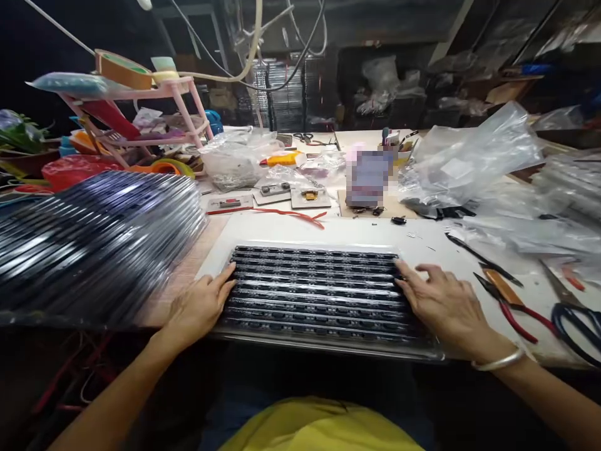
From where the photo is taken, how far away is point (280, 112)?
2297 mm

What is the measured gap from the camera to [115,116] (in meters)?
0.456

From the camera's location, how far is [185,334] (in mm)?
228

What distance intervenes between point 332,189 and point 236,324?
0.514 meters

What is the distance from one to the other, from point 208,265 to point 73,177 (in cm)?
56.4

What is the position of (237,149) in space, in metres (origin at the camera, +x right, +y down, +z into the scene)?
(-0.186, -0.298, 0.556)

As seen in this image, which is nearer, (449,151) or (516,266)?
(516,266)

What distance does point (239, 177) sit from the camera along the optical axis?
60.8 centimetres

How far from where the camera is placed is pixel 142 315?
30.3 cm

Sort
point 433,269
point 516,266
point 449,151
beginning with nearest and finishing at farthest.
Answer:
point 433,269, point 516,266, point 449,151

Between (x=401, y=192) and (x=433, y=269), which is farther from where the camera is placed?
(x=401, y=192)

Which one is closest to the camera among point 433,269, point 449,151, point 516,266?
point 433,269

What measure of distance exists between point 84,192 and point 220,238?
259 mm

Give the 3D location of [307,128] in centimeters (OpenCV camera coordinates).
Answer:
(6.5, -154.5, 234.6)

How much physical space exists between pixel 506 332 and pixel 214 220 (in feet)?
1.917

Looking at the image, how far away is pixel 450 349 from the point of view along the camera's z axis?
0.806 feet

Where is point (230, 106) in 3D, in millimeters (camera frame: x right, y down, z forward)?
(-1147, -2581, 3069)

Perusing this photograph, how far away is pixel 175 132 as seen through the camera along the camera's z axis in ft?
1.632

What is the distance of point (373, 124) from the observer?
7.738 feet

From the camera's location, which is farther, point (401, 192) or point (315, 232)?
point (401, 192)

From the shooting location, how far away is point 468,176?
49.7cm

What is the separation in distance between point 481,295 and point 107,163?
3.321ft

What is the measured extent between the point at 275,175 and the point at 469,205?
515mm
